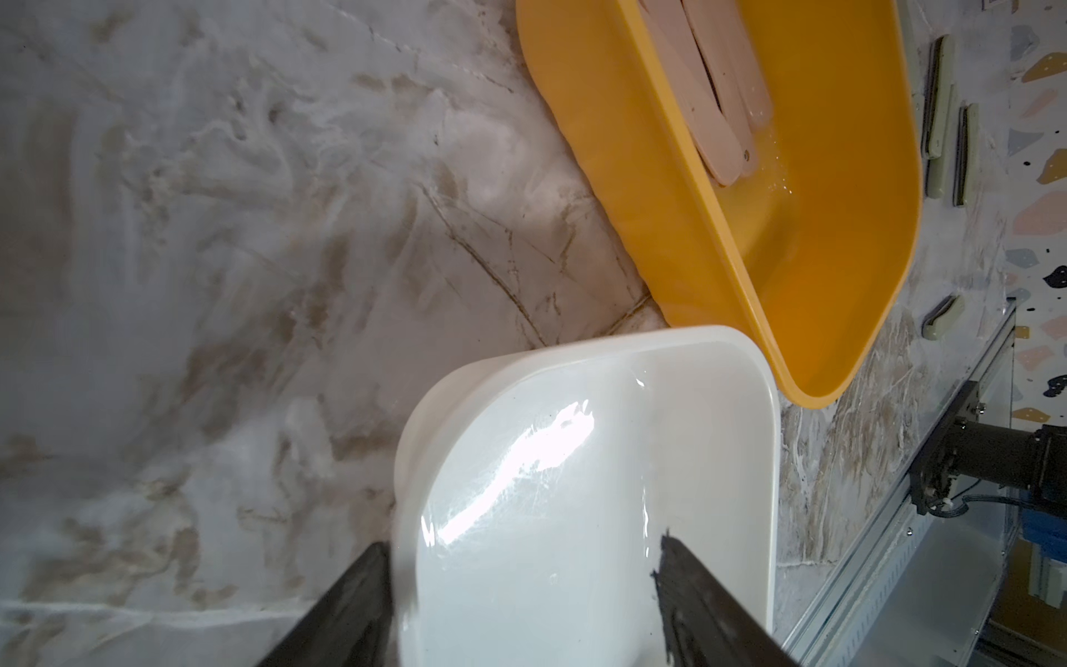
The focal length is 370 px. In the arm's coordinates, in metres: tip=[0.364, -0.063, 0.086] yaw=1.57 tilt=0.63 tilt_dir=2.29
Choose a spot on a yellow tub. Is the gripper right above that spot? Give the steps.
Yellow tub: pixel (779, 255)
Going straight down, the gripper lands at: (444, 462)
Offset right in the image ≈ 0.231 m
Offset up in the image ≈ 0.097 m
Image right, in the arm's axes = (cos(yaw), sin(yaw)) = (cos(1.57), sin(1.57)) = (0.001, 1.000)
Image up, in the arm's axes = (-sin(yaw), cos(yaw)) = (-1.000, 0.001)
Move = offset right × image right + offset up × image up = 0.231 × (0.001, 1.000) + 0.097 × (-1.000, 0.001) = (-0.097, 0.231) m
Target = tip + move = (0.364, -0.063) + (-0.097, 0.231) = (0.267, 0.168) m
Distance to move = √((-0.097)² + 0.231²) = 0.251 m
Lined up (within 0.02 m)? 0.251 ≥ 0.02, so no
